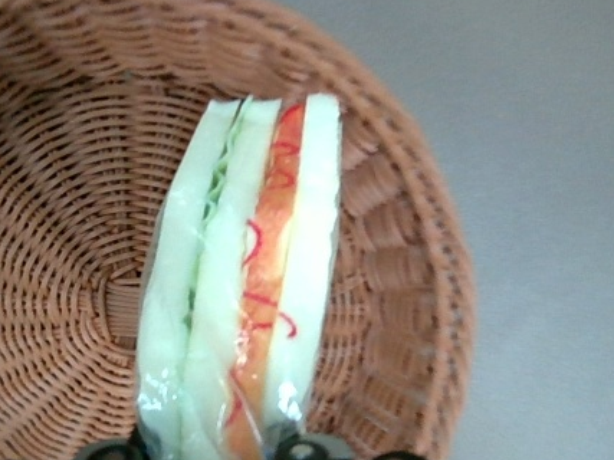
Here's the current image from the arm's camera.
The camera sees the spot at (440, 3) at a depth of 26.5 centimeters.
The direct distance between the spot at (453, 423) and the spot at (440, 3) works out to 19.1 centimeters.
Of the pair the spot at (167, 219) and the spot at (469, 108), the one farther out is the spot at (469, 108).
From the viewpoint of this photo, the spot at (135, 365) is 12.9 centimeters away.
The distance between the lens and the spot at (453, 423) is 23.7 centimeters.
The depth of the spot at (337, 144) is 14.6 centimeters.
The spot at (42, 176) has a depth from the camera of 25.4 centimeters.
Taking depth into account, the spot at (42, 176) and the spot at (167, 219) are 14.8 centimeters apart.
